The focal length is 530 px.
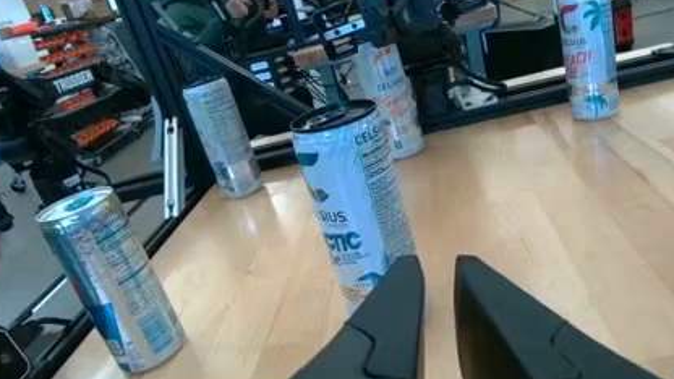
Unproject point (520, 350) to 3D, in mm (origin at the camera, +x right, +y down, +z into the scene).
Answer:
(24, 21, 66)

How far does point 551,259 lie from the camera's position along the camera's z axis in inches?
15.27

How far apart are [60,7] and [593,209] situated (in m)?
4.352

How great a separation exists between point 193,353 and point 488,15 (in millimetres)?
439

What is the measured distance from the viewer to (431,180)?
587 millimetres

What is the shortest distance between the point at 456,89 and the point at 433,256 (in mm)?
381

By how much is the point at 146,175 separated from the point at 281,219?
1.170 ft

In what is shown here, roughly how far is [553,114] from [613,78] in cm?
9.6

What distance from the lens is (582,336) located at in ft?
0.221

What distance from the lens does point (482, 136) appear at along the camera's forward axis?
0.666m

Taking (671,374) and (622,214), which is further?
(622,214)

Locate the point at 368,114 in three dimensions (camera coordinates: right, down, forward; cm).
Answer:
(1.9, -4.4, 30.7)

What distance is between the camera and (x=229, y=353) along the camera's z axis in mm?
406

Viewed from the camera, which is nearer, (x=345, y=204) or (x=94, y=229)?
(x=345, y=204)

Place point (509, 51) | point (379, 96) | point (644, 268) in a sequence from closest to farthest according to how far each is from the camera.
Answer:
1. point (644, 268)
2. point (379, 96)
3. point (509, 51)

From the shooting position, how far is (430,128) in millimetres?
739

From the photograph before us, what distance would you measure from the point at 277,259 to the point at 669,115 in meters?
0.460

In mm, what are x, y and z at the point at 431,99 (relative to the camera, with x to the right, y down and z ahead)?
(133, -126, 730)

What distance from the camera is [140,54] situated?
0.744 metres

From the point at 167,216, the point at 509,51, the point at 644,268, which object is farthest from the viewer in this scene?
the point at 509,51

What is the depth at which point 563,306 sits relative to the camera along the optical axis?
0.338 m

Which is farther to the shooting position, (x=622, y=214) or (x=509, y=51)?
(x=509, y=51)

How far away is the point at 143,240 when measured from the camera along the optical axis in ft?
2.197
